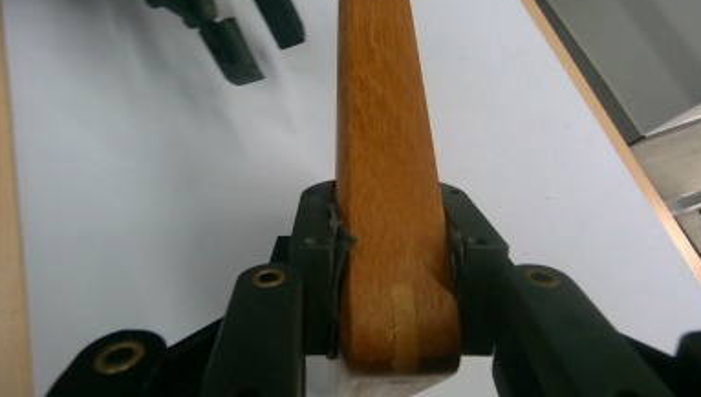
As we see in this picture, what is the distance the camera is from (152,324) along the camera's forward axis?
8.24 inches

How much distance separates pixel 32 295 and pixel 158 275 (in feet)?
0.19

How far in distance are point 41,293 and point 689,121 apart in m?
2.20

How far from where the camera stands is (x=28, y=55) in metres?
0.24

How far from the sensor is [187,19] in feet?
0.70

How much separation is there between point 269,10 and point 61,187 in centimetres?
16.9

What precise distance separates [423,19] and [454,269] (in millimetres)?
366

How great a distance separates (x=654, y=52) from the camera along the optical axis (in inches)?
57.35

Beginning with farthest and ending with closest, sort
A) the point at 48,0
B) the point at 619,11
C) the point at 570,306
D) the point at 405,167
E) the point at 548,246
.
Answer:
1. the point at 619,11
2. the point at 548,246
3. the point at 48,0
4. the point at 405,167
5. the point at 570,306

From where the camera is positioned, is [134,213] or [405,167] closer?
[405,167]

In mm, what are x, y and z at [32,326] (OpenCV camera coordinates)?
(-154, 62, 191)

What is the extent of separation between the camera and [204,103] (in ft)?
0.89

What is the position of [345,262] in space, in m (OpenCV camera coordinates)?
(-0.001, 0.013, 0.084)

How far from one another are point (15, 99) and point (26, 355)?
0.14 m

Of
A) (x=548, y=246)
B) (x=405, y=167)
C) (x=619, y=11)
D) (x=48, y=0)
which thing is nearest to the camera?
(x=405, y=167)

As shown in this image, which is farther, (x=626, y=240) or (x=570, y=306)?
(x=626, y=240)

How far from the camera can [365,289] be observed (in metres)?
0.08

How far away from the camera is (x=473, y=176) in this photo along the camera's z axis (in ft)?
1.08

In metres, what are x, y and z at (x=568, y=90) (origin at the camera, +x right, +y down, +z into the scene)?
(0.237, -0.117, 0.430)

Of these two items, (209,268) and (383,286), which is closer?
(383,286)

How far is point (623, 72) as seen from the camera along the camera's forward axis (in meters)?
1.56

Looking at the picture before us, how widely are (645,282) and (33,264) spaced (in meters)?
0.45

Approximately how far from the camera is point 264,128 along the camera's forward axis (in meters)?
0.28
